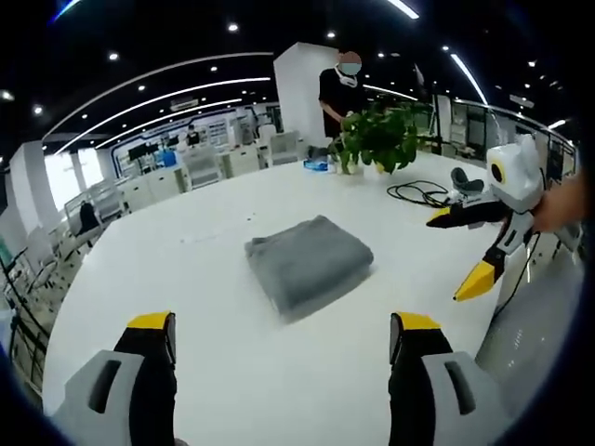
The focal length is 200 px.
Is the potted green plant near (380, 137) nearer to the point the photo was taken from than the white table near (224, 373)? No.
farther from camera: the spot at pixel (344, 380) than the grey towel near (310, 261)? No.
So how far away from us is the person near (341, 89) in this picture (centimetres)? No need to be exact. 136
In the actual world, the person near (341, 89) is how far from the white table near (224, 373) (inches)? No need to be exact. 74
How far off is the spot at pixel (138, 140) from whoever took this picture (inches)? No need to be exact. 182
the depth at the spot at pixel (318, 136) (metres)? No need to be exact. 2.94
